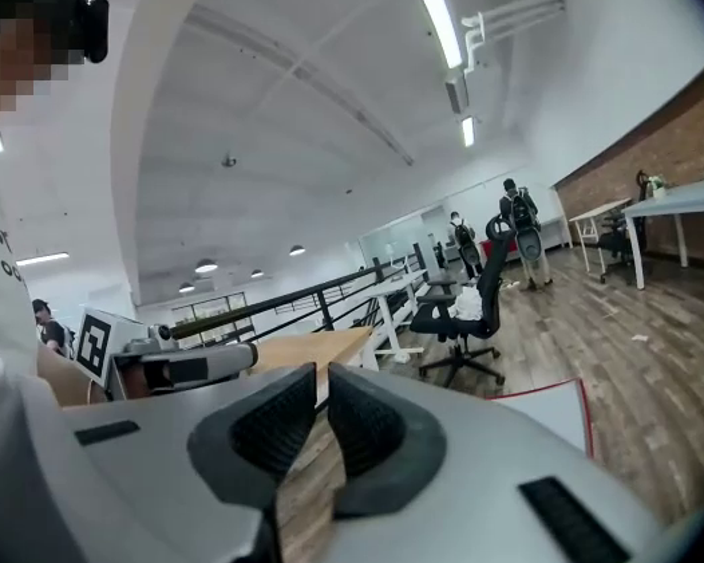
what is distance between the spot at (498, 321) and the spot at (208, 130)
(Unit: meters) Digits only.
3.76
Which lies at the greater depth: the spot at (208, 130) or the spot at (345, 157)?
spot at (345, 157)
need distance the spot at (416, 322) to the spot at (345, 157)
(Unit: meters) Digits only.
3.89
How far is the spot at (269, 168) from where the picture was taken? (Unit: meters) Digits only.
3.34
Does the spot at (498, 321) or the spot at (264, 182) sit farther from the camera?
spot at (264, 182)
Tell me the distance from the viewpoint to the spot at (487, 382). (Unit: meters) Digits only.
1.26
distance from the spot at (487, 382) to the spot at (264, 182)? (Unit: meters) Digits only.
4.70
